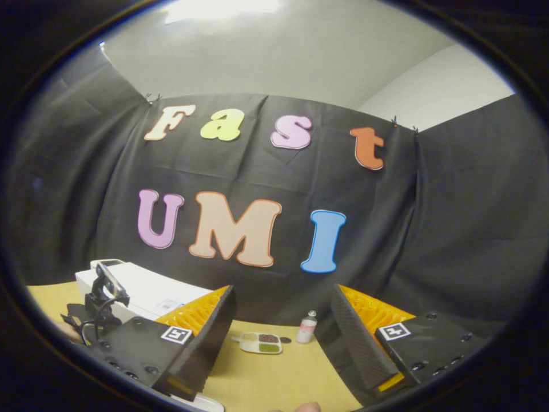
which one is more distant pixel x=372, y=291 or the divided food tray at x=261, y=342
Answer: pixel x=372, y=291
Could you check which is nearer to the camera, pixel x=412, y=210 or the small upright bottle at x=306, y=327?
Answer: the small upright bottle at x=306, y=327
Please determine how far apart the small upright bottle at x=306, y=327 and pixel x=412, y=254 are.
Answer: 56.2 cm
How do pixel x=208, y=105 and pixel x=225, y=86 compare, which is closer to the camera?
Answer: pixel x=208, y=105
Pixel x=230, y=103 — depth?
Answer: 80.0 cm
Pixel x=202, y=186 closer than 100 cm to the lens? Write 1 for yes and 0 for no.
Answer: 1
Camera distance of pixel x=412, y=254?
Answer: 60.6 cm
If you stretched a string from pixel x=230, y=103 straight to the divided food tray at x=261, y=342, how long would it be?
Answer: 123.2 cm
